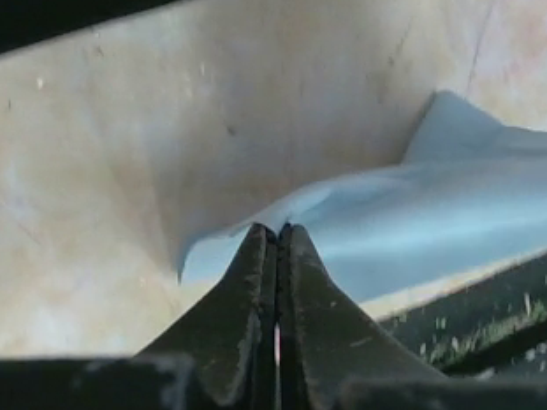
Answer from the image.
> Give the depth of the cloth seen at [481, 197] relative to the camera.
16.3 cm
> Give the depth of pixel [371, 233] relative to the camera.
15.6 cm
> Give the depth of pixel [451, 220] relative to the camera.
16.1 cm
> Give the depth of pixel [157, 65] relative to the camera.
21.2 cm
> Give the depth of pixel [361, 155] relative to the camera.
25.2 cm
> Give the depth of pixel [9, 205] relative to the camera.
20.0 cm
